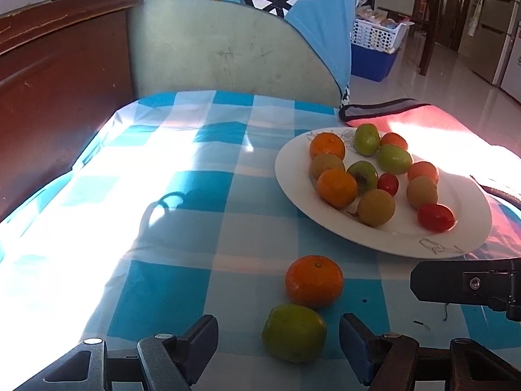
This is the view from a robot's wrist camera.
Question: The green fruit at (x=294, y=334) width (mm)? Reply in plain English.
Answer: The green fruit at (x=294, y=334) measures 31 mm across.

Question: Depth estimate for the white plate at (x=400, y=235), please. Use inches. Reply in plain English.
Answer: Relative to the camera, the white plate at (x=400, y=235) sits at a depth of 9.0 in.

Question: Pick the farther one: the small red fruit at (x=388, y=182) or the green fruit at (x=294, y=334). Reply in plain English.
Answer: Between the small red fruit at (x=388, y=182) and the green fruit at (x=294, y=334), the greater distance from the camera belongs to the small red fruit.

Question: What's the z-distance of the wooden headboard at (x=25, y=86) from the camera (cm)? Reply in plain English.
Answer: The estimated depth of the wooden headboard at (x=25, y=86) from the camera is 18.9 cm.

